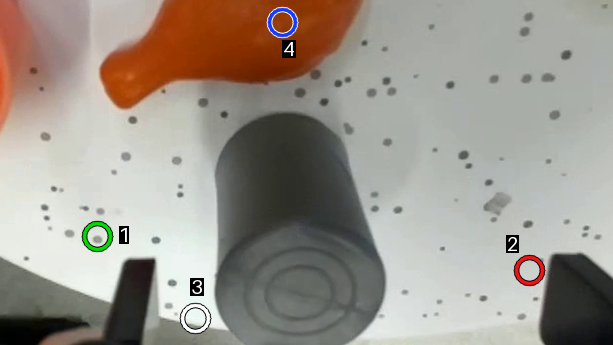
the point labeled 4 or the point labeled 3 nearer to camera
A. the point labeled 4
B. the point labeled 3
A
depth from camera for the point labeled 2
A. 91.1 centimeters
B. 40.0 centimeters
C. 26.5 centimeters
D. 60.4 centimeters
C
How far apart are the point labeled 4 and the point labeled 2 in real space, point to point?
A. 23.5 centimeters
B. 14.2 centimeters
B
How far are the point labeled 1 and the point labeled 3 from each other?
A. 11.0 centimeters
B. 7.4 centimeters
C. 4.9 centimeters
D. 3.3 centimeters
C
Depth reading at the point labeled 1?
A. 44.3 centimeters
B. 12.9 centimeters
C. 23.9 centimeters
C
